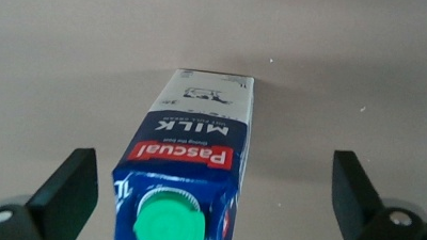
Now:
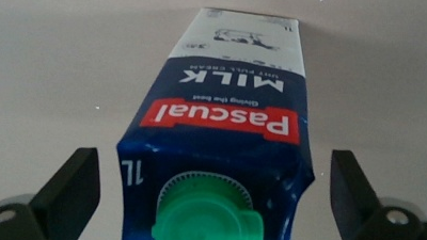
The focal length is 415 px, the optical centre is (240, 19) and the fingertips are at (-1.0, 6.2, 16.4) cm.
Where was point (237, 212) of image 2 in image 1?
[189, 214]
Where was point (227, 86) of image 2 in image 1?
[188, 132]
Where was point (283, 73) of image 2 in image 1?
[230, 121]
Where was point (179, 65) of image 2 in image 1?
[156, 117]
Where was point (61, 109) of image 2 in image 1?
[60, 152]
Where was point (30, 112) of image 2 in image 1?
[33, 155]
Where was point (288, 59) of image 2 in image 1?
[237, 110]
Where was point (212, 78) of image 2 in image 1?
[178, 126]
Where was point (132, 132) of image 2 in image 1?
[122, 164]
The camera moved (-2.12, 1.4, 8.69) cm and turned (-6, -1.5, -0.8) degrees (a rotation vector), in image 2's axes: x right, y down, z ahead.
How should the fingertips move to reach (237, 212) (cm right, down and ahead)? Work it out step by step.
Match in image 1: (189, 214)
Lens distortion: small
Corrected for the turn = (189, 214) rotated by (6, 1.5, 0.8) degrees = (200, 162)
Shift in y = 162 - 212 = -50 px
Pixels from centre = 162 - 19 = 143 px
Depth = (focal length * move down - pixels from centre * move ahead) / shift = (415 * 1.4 - 143 * 8.69) / (-50) = (581 - 1242.67) / (-50) = -661.67 / (-50) = 13.2 cm
Right of the camera = (x - centre x) * depth / focal length = (237 - 240) * 13.2 / 415 = -0.1 cm
Down from the camera = (y - centre y) * depth / focal length = (212 - 19) * 13.2 / 415 = 6.1 cm
Offset = (right, down, depth) - fingertips = (-0.1, 6.1, 13.2) - (-1.0, 6.2, 16.4) = (0.9, -0.1, -3.2) cm
Between the fingers? maybe
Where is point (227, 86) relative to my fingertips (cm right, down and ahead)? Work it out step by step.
Match in image 1: (188, 132)
Lens distortion: small
Corrected for the turn = (188, 132) rotated by (6, 1.5, 0.8) degrees = (199, 86)
Shift in x = 199 - 227 = -28 px
Pixels from centre = 199 - 240 = -41 px
Depth = (focal length * move right - pixels from centre * move ahead) / shift = (415 * (-2.12) - (-41) * 8.69) / (-28) = (-879.8 - (-356.29)) / (-28) = -523.51 / (-28) = 18.7 cm
Right of the camera = (x - centre x) * depth / focal length = (227 - 240) * 18.7 / 415 = -0.6 cm
Down from the camera = (y - centre y) * depth / focal length = (86 - 19) * 18.7 / 415 = 3.0 cm
Offset = (right, down, depth) - fingertips = (-0.6, 3.0, 18.7) - (-1.0, 6.2, 16.4) = (0.4, -3.2, 2.3) cm
Between the fingers? no
